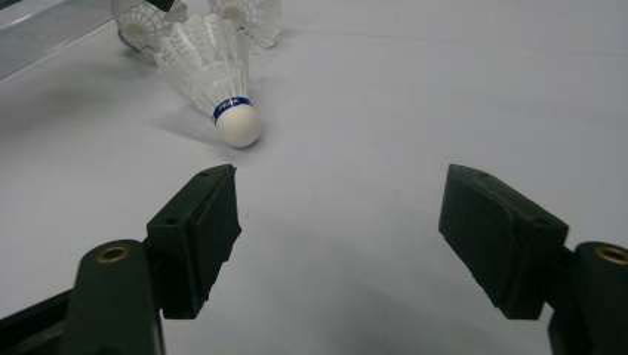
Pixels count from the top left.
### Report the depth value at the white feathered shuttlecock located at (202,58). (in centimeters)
18.9

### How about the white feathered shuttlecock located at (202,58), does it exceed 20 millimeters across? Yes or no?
Yes.

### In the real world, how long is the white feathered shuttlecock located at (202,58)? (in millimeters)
73

